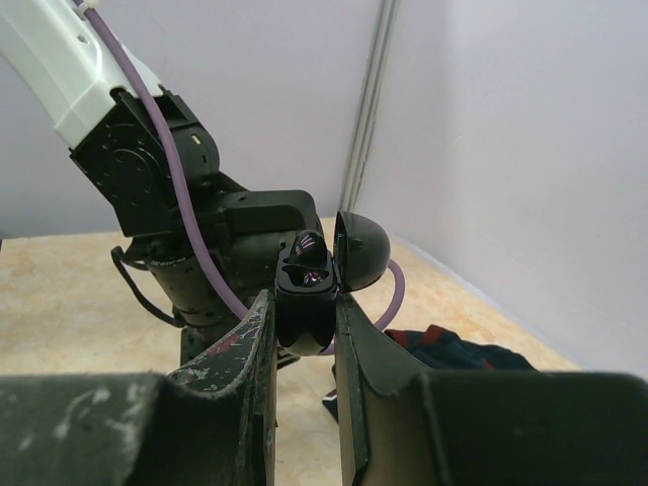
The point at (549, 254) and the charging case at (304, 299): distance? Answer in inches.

24.3 in.

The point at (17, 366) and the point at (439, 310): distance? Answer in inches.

22.5 in.

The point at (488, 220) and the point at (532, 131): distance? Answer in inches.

6.5 in.

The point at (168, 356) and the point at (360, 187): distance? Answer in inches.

26.5 in.

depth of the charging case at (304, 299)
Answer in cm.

12.2 cm.

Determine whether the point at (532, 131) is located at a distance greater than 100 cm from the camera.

No.

